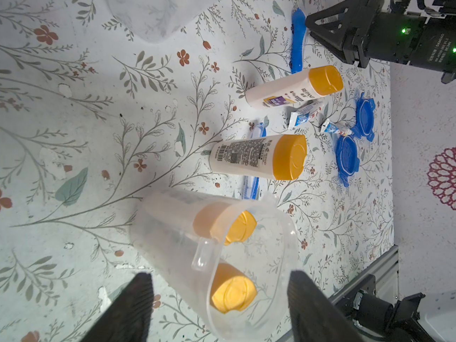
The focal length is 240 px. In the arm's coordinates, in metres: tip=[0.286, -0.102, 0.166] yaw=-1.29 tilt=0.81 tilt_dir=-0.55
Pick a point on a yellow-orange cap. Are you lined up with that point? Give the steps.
Yellow-orange cap: pixel (291, 146)
Going straight down, the gripper lands at: (121, 213)
Offset right in the image ≈ 0.111 m
Offset up in the image ≈ 0.057 m
Image right, in the arm's axes = (cos(yaw), sin(yaw)) = (cos(-1.29), sin(-1.29)) = (0.277, -0.961)
Image up, in the arm's axes = (-sin(yaw), cos(yaw)) = (0.961, 0.277)
Move = offset right × image right + offset up × image up = 0.111 × (0.277, -0.961) + 0.057 × (0.961, 0.277) = (0.086, -0.091) m
Target = tip + move = (0.286, -0.102) + (0.086, -0.091) = (0.372, -0.193) m
Distance to move = √(0.086² + (-0.091)²) = 0.125 m
Lined up (within 0.02 m)? 0.125 ≥ 0.02, so no
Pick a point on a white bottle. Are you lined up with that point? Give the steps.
White bottle: pixel (312, 83)
Going straight down, the gripper lands at: (121, 213)
Offset right in the image ≈ 0.163 m
Offset up in the image ≈ 0.122 m
Image right, in the arm's axes = (cos(yaw), sin(yaw)) = (cos(-1.29), sin(-1.29)) = (0.277, -0.961)
Image up, in the arm's axes = (-sin(yaw), cos(yaw)) = (0.961, 0.277)
Move = offset right × image right + offset up × image up = 0.163 × (0.277, -0.961) + 0.122 × (0.961, 0.277) = (0.162, -0.123) m
Target = tip + move = (0.286, -0.102) + (0.162, -0.123) = (0.448, -0.225) m
Distance to move = √(0.162² + (-0.123)²) = 0.203 m
Lined up (within 0.02 m)? 0.203 ≥ 0.02, so no
